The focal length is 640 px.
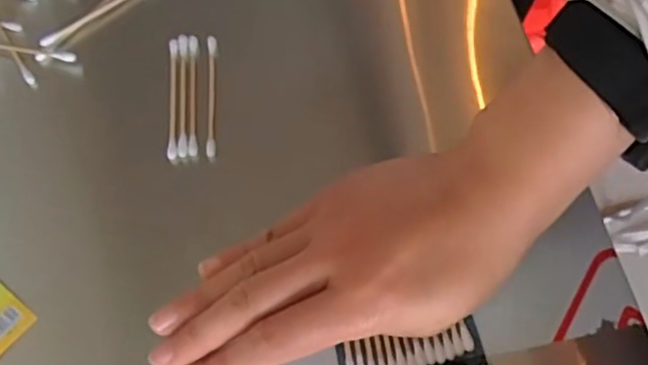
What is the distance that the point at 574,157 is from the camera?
0.823 ft

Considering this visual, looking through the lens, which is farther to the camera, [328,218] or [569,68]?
[328,218]

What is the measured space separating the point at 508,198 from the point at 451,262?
35mm

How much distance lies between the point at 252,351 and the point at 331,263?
0.046m

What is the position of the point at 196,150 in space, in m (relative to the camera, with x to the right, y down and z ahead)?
(-0.063, -0.016, 0.319)

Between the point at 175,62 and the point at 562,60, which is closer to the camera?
the point at 562,60

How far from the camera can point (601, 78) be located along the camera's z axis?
0.774ft

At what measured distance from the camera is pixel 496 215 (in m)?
0.258

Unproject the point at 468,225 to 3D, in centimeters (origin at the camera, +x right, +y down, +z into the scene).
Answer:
(5.7, 1.7, 25.6)

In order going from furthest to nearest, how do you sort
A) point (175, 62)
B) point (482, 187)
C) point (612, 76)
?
point (175, 62), point (482, 187), point (612, 76)

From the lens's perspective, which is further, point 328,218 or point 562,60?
point 328,218

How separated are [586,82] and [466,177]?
0.057 meters

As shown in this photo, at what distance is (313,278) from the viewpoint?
25.3cm

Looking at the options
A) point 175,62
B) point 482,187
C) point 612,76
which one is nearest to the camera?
point 612,76

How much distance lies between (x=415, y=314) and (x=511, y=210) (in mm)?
58

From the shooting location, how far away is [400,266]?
24.7 cm

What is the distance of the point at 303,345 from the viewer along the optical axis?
248 millimetres

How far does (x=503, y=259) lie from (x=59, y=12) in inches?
11.33

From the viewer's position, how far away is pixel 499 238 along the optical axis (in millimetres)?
261

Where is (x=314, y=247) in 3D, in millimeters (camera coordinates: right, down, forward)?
(-4, 26, 262)

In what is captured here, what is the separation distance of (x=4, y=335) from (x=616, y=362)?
266mm

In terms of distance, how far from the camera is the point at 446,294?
25.3cm

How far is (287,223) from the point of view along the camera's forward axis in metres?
0.282
